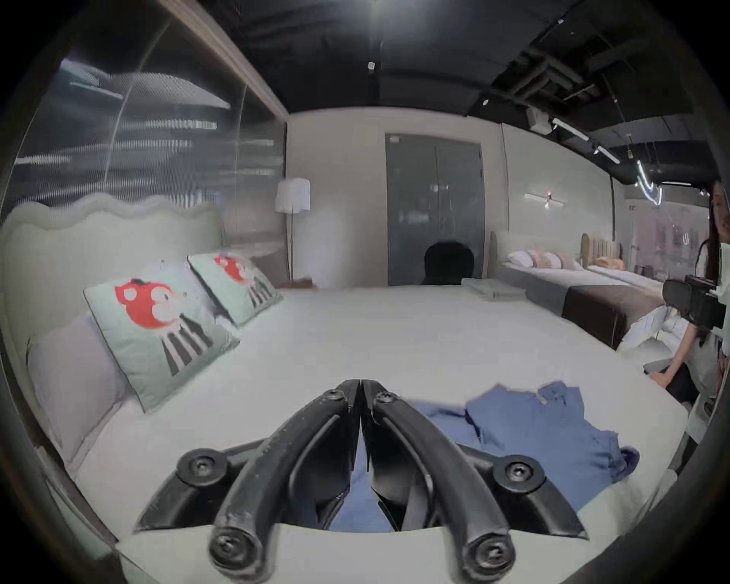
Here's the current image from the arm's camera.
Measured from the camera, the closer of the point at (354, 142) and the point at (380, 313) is the point at (380, 313).
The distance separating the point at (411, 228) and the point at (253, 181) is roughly 2.03 m.
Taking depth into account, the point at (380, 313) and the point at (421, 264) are 2.17 m apart.
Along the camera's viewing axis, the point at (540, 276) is 1.84 m out.
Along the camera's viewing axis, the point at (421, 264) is 2.93 m out.
